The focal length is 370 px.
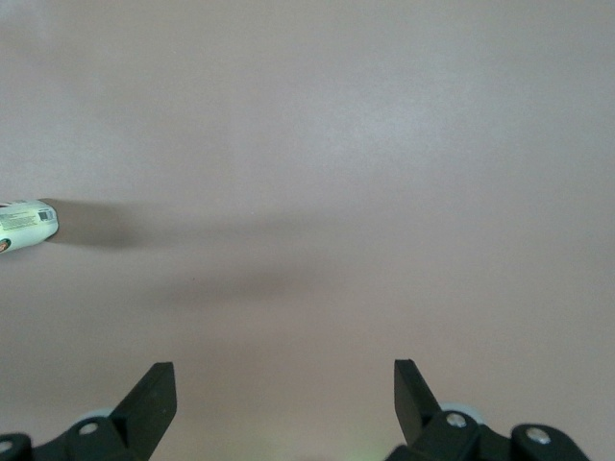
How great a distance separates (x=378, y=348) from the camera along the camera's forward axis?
648 millimetres

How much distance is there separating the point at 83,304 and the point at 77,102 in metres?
0.342

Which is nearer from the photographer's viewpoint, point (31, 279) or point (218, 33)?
point (218, 33)

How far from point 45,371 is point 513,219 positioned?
86.4 centimetres

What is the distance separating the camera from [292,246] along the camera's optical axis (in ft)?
2.037

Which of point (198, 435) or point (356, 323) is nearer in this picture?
point (356, 323)

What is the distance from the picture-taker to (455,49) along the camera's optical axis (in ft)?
1.839

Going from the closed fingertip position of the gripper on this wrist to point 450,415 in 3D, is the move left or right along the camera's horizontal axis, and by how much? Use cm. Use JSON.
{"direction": "right", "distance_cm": 5.3}

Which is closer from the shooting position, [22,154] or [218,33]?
[218,33]

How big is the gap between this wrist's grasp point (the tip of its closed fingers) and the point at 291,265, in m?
0.463

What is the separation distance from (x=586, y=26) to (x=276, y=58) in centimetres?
46.5

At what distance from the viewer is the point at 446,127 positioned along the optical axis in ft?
1.907

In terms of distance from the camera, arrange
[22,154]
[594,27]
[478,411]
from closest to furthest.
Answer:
[594,27] → [22,154] → [478,411]

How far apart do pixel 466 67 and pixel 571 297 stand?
16.50 inches

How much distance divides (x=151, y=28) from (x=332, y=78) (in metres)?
0.289

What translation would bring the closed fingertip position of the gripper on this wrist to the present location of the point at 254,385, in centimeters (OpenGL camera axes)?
(-8.9, -21.7, -50.4)

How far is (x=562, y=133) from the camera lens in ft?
1.896

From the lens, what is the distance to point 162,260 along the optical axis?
631 millimetres

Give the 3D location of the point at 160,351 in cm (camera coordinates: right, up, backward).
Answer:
(-26.6, -21.3, -66.0)

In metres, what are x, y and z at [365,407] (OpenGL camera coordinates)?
(0.101, -0.318, -0.669)

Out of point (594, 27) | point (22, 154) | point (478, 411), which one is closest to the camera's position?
point (594, 27)

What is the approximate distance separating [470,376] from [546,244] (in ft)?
0.862

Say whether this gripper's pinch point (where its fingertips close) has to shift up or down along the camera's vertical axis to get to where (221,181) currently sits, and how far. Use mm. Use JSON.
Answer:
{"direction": "up", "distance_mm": 141}

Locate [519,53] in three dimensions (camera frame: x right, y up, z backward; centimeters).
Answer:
(31.8, 27.2, -55.9)

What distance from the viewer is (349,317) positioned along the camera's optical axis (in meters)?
0.640

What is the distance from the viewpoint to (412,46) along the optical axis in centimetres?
56.2

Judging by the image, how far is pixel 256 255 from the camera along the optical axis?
2.052ft
